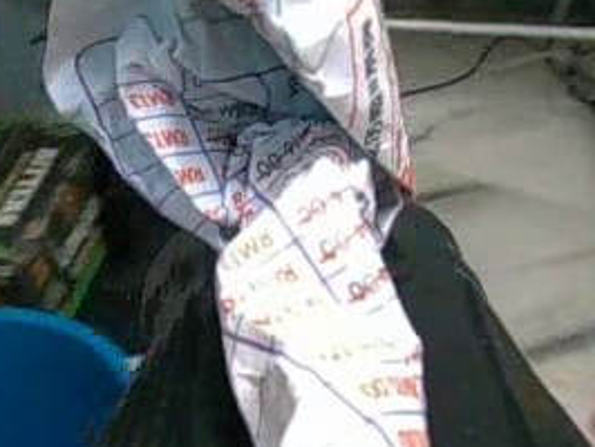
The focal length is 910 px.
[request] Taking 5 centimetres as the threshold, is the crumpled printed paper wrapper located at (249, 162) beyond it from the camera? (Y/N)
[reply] Y
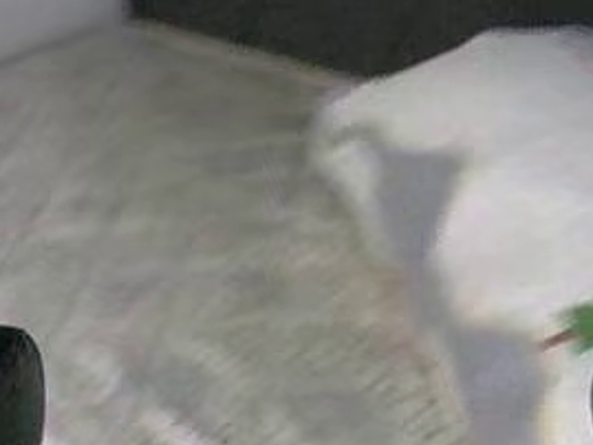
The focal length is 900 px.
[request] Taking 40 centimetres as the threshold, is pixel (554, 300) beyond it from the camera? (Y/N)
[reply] Y
